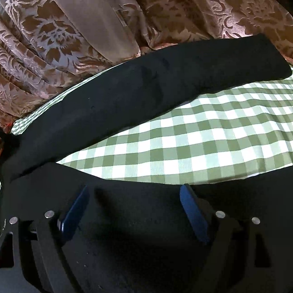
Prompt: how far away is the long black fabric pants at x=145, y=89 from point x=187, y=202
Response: 14.3cm

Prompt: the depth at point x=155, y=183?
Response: 13.1cm

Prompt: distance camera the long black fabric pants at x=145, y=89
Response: 17.2cm

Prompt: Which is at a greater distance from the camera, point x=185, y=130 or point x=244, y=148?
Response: point x=185, y=130

